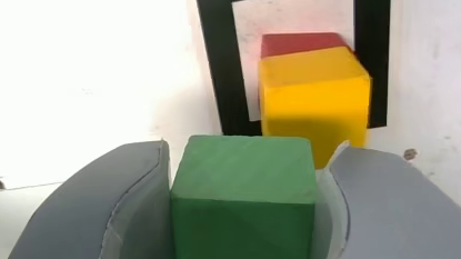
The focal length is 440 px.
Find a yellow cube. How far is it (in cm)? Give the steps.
Pixel: (314, 91)
Opposite edges: (262, 112), (368, 104)
Size in the image = √((368 - 262)² + (112 - 104)²) = 106 px
Physical size ≈ 4.1 cm
Depth = focal length · physical size / size in the image = 440 · 4.1 / 106 = 17.0 cm
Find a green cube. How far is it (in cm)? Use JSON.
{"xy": [226, 227], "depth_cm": 11.6}
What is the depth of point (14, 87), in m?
0.268
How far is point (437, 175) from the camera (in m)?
0.274
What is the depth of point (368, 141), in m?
0.266
